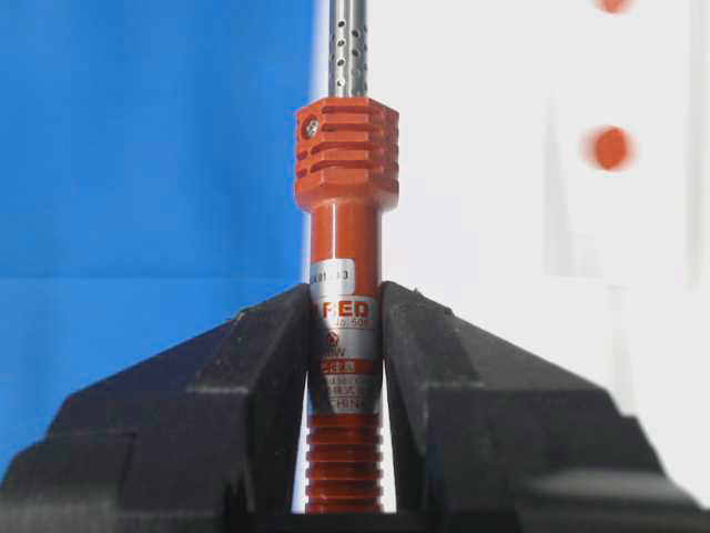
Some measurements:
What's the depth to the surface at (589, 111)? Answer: 28.7 centimeters
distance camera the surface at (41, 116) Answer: 31.5 centimeters
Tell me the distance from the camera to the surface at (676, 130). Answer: 28.3 centimeters
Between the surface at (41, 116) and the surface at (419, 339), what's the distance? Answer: 26.4 centimeters
